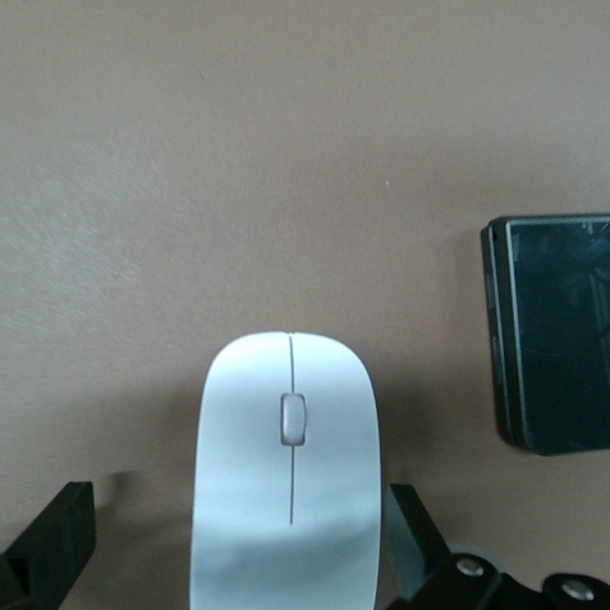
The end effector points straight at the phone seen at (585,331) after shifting 116 mm to the right and 54 mm up.
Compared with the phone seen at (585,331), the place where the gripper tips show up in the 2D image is lower.
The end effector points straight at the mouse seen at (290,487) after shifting 16 mm to the right and 11 mm up.
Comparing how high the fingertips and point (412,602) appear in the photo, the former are higher.
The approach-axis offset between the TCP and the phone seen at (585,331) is 6 mm.
